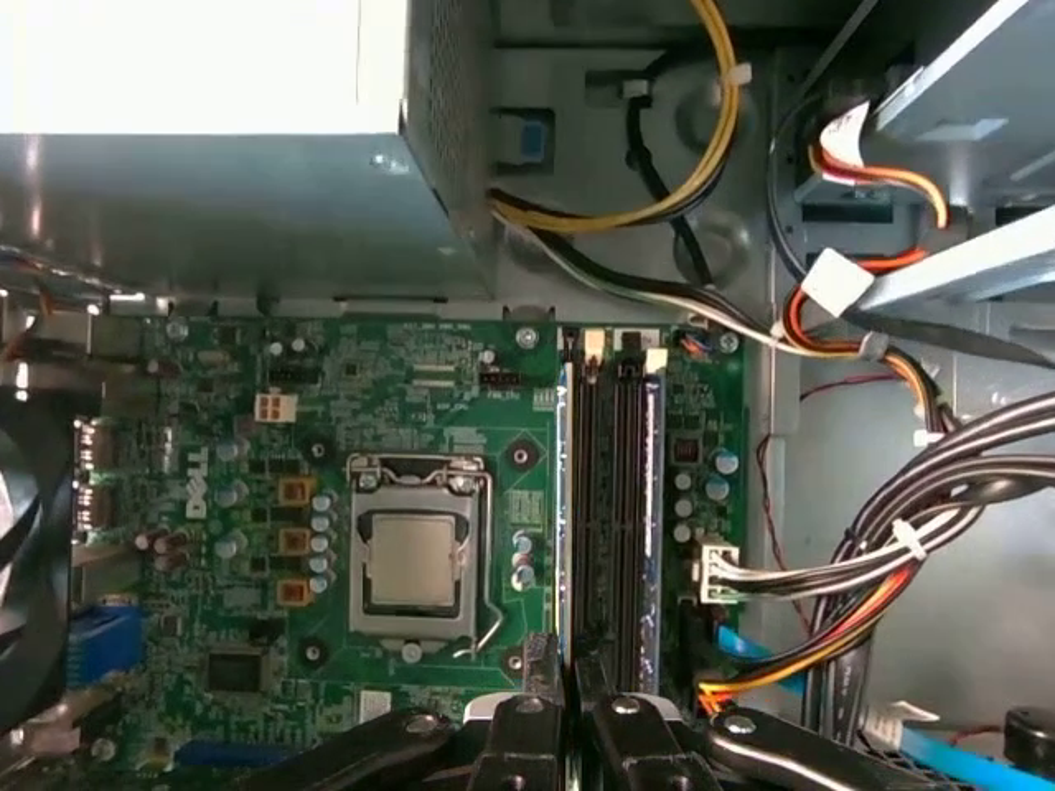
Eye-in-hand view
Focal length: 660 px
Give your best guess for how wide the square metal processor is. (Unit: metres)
approx. 0.032 m
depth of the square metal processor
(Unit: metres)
approx. 0.234 m
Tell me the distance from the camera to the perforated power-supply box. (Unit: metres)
approx. 0.124 m
